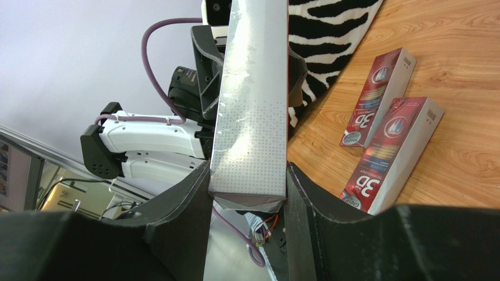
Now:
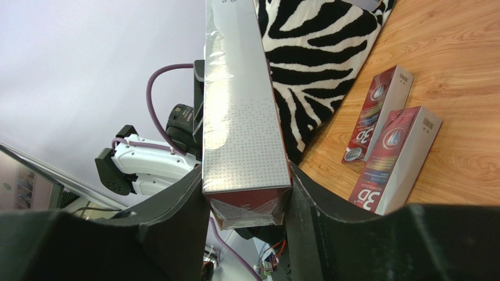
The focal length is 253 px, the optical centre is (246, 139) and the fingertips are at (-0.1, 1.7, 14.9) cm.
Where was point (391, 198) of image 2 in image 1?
[390, 187]
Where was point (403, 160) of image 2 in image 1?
[404, 150]
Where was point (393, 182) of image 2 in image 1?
[393, 171]
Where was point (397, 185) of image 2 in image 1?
[397, 175]
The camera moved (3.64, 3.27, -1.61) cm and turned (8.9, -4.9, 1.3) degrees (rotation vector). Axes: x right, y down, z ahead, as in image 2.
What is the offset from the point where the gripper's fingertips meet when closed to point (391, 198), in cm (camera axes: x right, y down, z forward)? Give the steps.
Same point in image 1: (390, 187)
Lens distortion: small
With the camera's turn undone = (390, 187) rotated by (-8.9, 4.9, -1.3) degrees = (429, 229)
Disparity in x = 429 − 391 = 38 px
Pixels from centre = 429 − 246 = 183 px
Depth = (focal length × move right − pixels from centre × move ahead) / disparity = (253 × 3.64 − 183 × (-1.61)) / 38 = (920.92 − (-294.63)) / 38 = 1215.55 / 38 = 32.0 cm
Right of the camera ≈ 18.5 cm
Down from the camera ≈ 7.6 cm
Offset = (right, down, depth) − fingertips = (18.5, 7.6, 32.0) − (-0.1, 1.7, 14.9) = (18.6, 5.9, 17.1) cm
Between the fingers? no
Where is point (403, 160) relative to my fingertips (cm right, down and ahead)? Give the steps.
Same point in image 1: (404, 150)
Lens distortion: small
With the camera's turn undone = (404, 150) rotated by (-8.9, 4.9, -1.3) degrees = (440, 188)
Disparity in x = 440 − 403 = 37 px
Pixels from centre = 440 − 246 = 194 px
Depth = (focal length × move right − pixels from centre × move ahead) / disparity = (253 × 3.64 − 194 × (-1.61)) / 37 = (920.92 − (-312.34)) / 37 = 1233.26 / 37 = 33.3 cm
Right of the camera ≈ 20.9 cm
Down from the camera ≈ 2.7 cm
Offset = (right, down, depth) − fingertips = (20.9, 2.7, 33.3) − (-0.1, 1.7, 14.9) = (21.0, 1.0, 18.4) cm
Between the fingers? no
